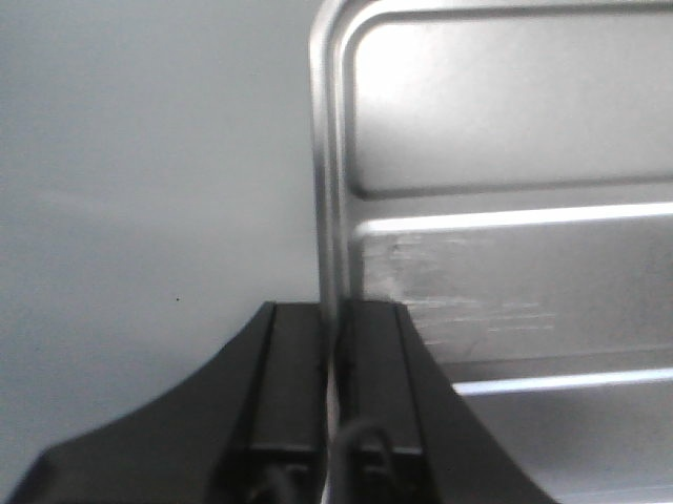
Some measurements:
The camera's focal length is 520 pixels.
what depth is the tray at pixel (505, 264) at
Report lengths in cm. Its depth is about 13.7 centimeters.
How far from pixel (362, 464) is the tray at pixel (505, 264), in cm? Just about 8.2 centimeters.
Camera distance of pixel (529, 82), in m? I'd estimate 0.120 meters.
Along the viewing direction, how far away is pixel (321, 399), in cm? Pixel (321, 399) sits about 8.5 centimeters away.
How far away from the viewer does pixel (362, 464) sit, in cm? It's 7.1 centimeters away.
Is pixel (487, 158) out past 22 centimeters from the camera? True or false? False.
